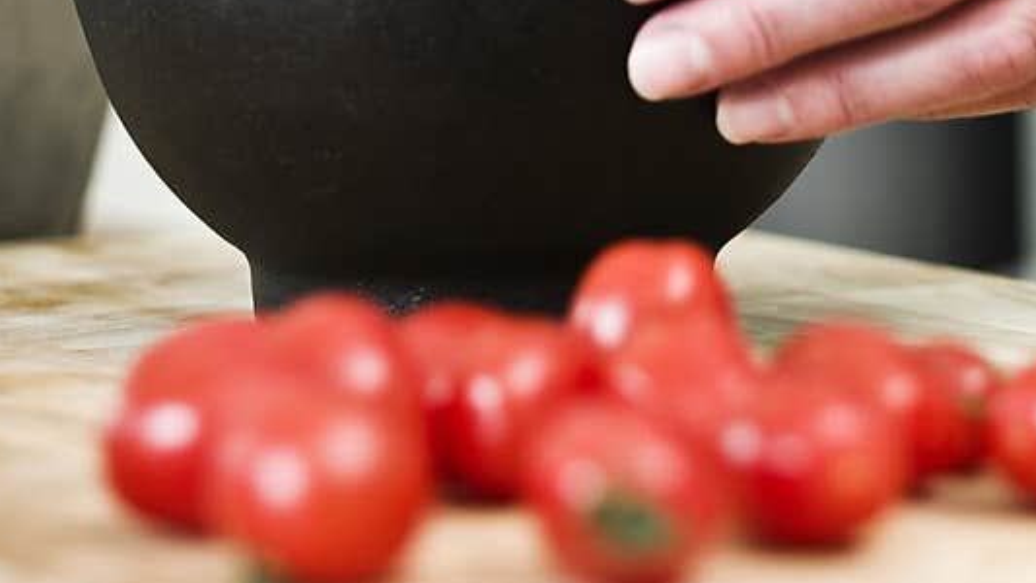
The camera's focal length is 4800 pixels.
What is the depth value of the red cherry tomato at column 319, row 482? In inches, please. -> 26.4in
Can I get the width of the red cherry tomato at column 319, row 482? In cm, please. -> 3.1cm
